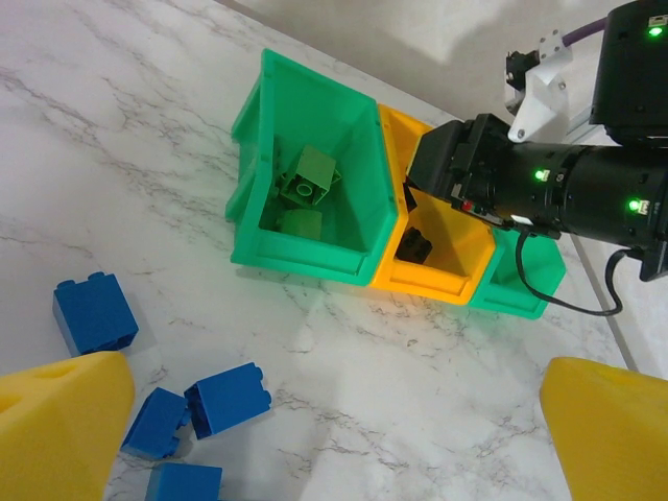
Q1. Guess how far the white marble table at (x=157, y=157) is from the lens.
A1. Roughly 33.2 cm.

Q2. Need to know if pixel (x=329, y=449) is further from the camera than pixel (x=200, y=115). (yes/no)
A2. No.

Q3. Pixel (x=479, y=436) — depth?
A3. It's roughly 37.6 cm from the lens.

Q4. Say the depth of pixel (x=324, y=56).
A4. Maybe 54.0 cm.

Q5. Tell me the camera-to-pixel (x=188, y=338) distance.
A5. 27.8 cm or so.

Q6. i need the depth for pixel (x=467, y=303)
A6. Maybe 40.7 cm.

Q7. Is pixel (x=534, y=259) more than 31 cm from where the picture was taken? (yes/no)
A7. Yes.

